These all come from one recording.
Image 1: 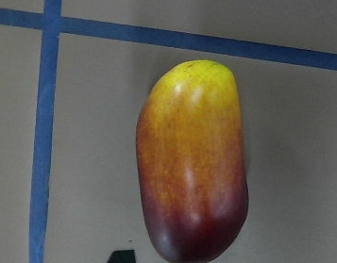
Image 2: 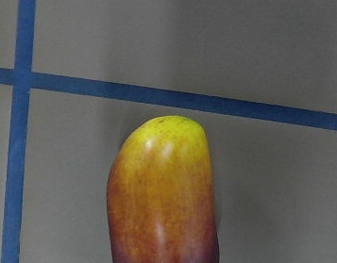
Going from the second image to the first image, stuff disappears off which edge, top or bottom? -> Top
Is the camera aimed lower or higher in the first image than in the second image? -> Lower
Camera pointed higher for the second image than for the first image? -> Yes
